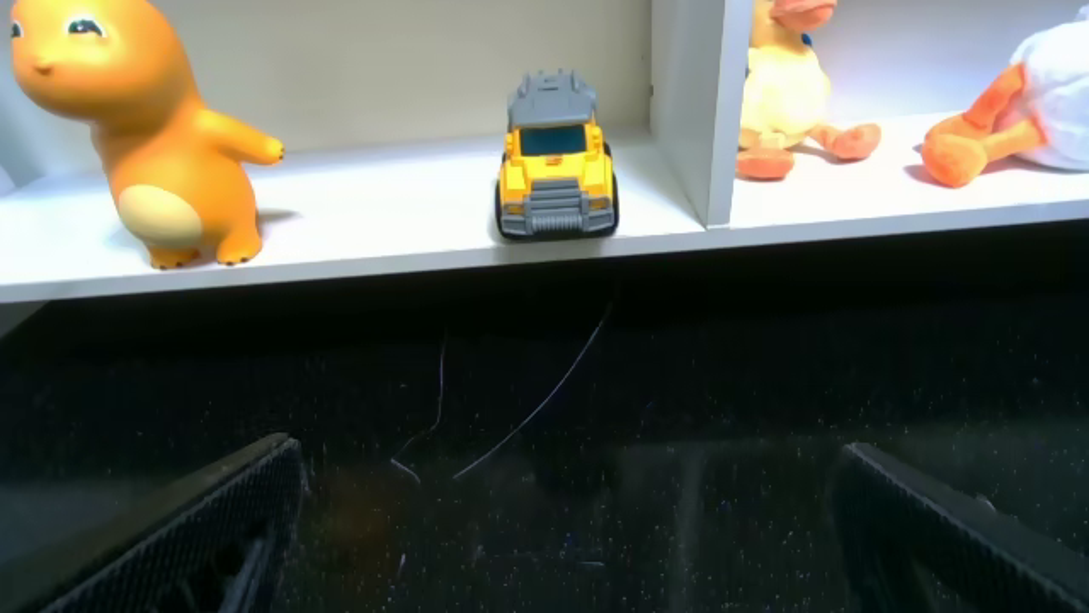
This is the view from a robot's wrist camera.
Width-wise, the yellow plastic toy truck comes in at fifty-seven millimetres.
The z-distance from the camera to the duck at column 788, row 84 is three hundred forty millimetres.
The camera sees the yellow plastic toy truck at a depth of two hundred eighty-one millimetres.
